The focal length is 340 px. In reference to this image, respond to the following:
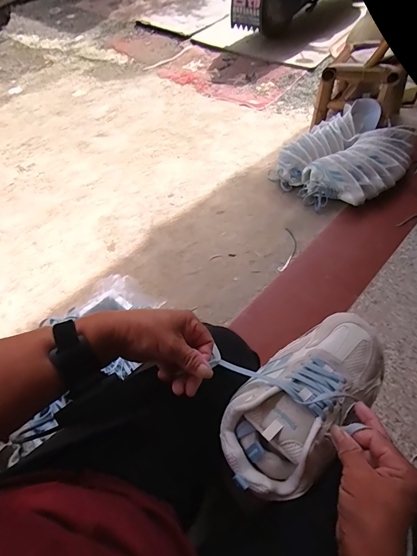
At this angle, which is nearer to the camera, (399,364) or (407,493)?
(407,493)

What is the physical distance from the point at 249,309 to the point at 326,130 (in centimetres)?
75.3

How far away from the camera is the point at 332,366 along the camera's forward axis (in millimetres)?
400

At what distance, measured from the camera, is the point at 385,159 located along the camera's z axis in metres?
1.156

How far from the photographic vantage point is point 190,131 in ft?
5.297

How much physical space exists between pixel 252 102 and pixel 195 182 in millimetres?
683

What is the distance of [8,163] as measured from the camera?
61.27 inches

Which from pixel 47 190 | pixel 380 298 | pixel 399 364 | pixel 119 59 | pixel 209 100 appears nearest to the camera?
pixel 399 364

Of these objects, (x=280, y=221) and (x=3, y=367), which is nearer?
(x=3, y=367)

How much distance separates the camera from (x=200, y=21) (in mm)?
2067

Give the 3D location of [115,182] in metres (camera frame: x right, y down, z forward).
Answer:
(-0.385, -0.398, 1.414)

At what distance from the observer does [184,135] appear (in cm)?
160.0

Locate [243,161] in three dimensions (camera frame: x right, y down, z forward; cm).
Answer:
(14.6, -48.3, 141.6)

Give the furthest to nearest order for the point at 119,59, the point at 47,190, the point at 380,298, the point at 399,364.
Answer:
the point at 119,59 → the point at 47,190 → the point at 380,298 → the point at 399,364

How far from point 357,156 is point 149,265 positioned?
788 mm

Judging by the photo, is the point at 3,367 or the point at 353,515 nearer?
the point at 353,515

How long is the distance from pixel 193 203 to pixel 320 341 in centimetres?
96.6

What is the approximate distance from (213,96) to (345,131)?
0.826 m

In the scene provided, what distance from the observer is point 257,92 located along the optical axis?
1774mm

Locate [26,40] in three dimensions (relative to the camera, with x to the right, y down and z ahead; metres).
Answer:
(-1.137, -1.489, 2.132)

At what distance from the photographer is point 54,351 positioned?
0.328 m

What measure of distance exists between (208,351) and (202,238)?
0.807 meters

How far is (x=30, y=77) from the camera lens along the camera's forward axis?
195.5 centimetres
